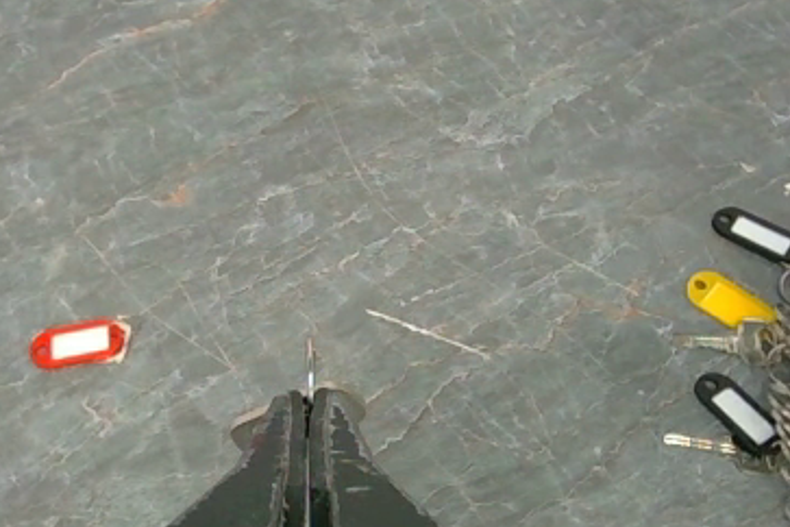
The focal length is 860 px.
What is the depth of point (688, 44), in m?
0.543
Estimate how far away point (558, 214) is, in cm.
47.7
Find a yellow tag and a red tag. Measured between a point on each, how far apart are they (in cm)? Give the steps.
Yellow tag: pixel (730, 303), depth ≈ 43.8 cm
Red tag: pixel (96, 340), depth ≈ 44.2 cm
Gap in the image plane ≈ 32.8 cm
Depth gap = 44.2 - 43.8 = 0.4 cm
Total distance = √(gap in the image plane² + depth gap²) = √(32.8² + 0.4²) = 32.8 cm
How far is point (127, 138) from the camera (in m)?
0.522
